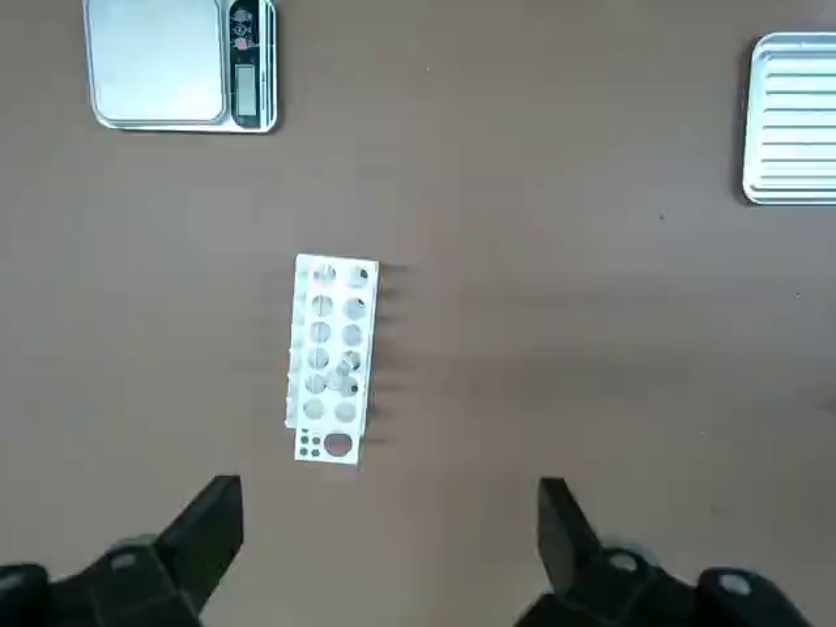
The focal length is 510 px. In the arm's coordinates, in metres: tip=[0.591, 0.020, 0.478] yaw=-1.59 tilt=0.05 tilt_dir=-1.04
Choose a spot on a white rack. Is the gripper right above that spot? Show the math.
White rack: pixel (333, 359)
Going straight down, the gripper lands at: (404, 322)
Offset right in the image ~ -0.073 m
Offset up in the image ~ -0.029 m
Image right, in the arm's axes = (cos(yaw), sin(yaw)) = (cos(-1.59), sin(-1.59)) = (-0.019, -1.000)
Image up, in the arm's axes = (-sin(yaw), cos(yaw)) = (1.000, -0.019)
Move = offset right * image right + offset up * image up = -0.073 * (-0.019, -1.000) + (-0.029) * (1.000, -0.019) = (-0.028, 0.074) m
New position = tip + move = (0.591, 0.020) + (-0.028, 0.074) = (0.563, 0.094) m
Length of the move = sqrt((-0.028)**2 + 0.074**2) = 0.079 m
Lined up (within 0.02 m)? 0.079 >= 0.02, so no
